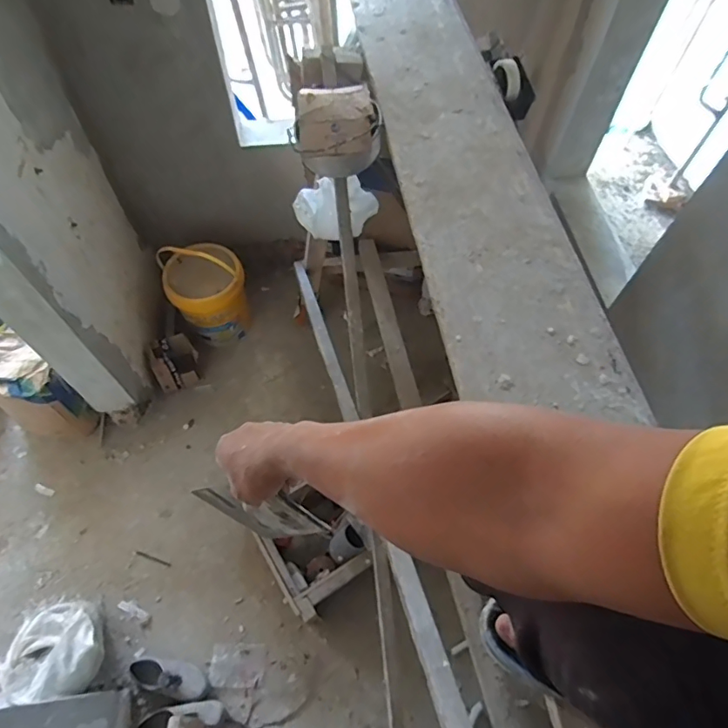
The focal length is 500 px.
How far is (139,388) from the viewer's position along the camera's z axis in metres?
2.048

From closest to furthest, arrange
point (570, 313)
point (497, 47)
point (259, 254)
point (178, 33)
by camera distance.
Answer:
point (570, 313) < point (497, 47) < point (178, 33) < point (259, 254)

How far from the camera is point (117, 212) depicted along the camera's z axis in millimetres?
2000

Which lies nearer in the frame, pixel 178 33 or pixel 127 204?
pixel 178 33

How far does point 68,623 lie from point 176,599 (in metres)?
0.358

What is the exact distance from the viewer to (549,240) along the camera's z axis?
0.909 meters

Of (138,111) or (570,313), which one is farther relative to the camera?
(138,111)

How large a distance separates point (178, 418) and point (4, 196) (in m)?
1.151

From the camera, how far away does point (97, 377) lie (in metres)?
1.747

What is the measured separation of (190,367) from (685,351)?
181.0cm

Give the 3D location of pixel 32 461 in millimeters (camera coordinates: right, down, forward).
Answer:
(-1356, 397, 2064)

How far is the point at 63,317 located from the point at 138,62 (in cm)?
89.6

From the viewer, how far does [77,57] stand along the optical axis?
1.589 meters

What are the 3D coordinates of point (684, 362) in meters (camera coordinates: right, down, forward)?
(0.767, -0.003, 1.205)

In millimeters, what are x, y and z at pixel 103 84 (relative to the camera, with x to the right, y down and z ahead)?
(-870, -934, 1683)

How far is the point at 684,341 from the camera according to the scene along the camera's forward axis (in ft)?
3.910

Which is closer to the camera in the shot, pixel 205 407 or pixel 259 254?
pixel 205 407

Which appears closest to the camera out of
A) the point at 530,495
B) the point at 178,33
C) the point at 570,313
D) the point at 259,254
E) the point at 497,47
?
the point at 530,495

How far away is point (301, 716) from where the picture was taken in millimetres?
1674

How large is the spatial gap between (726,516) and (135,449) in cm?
224.5

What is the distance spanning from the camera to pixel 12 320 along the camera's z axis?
4.709 feet

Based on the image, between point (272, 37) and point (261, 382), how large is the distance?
4.900 ft

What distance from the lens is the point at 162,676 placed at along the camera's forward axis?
167.7 cm
